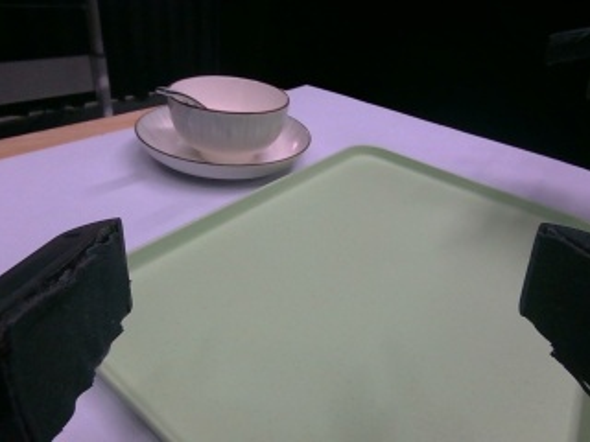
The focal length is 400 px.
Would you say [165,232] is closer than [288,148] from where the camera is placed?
Yes

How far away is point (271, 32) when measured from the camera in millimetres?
1523

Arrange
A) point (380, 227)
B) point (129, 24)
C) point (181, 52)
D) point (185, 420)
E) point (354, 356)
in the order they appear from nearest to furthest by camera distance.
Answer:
point (185, 420) < point (354, 356) < point (380, 227) < point (129, 24) < point (181, 52)

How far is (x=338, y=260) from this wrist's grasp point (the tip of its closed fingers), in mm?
189

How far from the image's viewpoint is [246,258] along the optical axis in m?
0.287

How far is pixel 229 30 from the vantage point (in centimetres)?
165.4

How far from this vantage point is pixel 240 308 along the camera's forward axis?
0.802 feet

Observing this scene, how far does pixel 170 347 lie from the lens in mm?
214

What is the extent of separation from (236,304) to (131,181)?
7.36 inches

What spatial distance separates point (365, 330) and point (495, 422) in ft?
0.261

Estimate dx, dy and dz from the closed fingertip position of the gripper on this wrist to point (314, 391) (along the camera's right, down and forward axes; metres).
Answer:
(0.002, 0.079, 0.089)

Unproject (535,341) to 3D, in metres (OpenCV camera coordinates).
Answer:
(0.151, 0.076, 0.253)

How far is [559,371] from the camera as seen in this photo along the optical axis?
235 millimetres

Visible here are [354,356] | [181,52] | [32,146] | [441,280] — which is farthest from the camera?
[181,52]

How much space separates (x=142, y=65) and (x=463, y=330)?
2.544 meters

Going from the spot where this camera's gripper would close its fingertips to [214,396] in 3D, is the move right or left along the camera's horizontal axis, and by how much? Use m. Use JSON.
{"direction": "left", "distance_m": 0.046}

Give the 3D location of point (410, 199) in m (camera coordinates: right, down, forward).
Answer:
(0.113, -0.021, 0.397)

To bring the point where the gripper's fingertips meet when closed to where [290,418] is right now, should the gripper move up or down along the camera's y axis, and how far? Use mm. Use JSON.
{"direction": "down", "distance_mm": 86}

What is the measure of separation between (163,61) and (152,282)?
2507 millimetres

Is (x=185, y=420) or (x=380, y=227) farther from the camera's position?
(x=380, y=227)

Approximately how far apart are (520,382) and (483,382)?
0.022 m

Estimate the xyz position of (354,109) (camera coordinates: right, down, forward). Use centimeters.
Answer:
(9.5, -17.8, 64.0)

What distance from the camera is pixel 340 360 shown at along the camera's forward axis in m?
0.222

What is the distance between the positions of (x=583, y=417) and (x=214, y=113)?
1.048ft

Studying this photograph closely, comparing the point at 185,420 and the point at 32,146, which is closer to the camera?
the point at 185,420

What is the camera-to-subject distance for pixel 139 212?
324 mm

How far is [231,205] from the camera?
0.326m
